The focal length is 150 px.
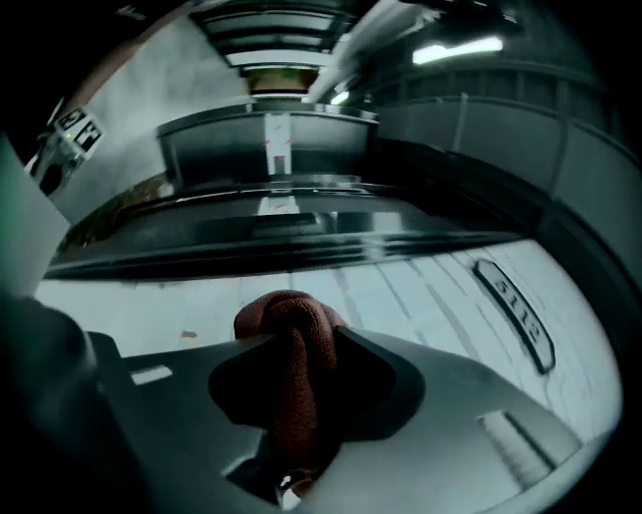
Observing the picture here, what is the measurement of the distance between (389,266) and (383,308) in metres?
0.079

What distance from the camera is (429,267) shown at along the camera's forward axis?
8.95 inches

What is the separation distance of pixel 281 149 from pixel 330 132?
24.52 inches

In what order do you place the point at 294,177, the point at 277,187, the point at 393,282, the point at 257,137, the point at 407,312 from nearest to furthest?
the point at 407,312 → the point at 393,282 → the point at 277,187 → the point at 257,137 → the point at 294,177

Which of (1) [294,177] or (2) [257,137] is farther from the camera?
(1) [294,177]

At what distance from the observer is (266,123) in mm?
1304

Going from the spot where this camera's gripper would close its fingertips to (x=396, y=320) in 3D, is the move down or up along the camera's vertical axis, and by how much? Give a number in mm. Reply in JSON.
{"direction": "down", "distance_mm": 22}

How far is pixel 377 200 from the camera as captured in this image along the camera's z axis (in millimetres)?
1075

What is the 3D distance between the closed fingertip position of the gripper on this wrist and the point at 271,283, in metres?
0.097

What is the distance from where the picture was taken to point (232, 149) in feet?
4.444

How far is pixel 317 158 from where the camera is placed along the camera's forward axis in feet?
5.590

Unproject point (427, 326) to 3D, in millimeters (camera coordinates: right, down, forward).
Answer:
(127, 85, 148)

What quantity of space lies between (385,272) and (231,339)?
0.692ft

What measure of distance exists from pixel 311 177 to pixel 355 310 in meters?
1.980

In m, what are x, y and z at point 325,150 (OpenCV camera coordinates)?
(0.059, -1.300, 1.658)

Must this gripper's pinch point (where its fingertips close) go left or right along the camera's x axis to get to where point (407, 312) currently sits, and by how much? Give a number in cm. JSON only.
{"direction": "right", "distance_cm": 11.3}

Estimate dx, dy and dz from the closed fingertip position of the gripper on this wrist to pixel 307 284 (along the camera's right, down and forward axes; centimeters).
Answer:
(-1.0, -1.6, 8.0)

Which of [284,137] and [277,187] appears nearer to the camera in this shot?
[277,187]

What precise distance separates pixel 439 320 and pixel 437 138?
2.229m

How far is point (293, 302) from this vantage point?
9.3 centimetres

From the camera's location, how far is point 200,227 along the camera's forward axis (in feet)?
0.653

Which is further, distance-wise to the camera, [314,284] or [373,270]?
[373,270]

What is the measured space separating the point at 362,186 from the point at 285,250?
1111 millimetres

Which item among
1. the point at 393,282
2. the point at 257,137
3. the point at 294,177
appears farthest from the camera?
the point at 294,177

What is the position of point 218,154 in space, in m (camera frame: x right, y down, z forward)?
(-1.157, -1.141, 1.332)

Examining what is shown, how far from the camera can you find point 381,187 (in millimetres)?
1121

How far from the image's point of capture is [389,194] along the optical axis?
1172mm
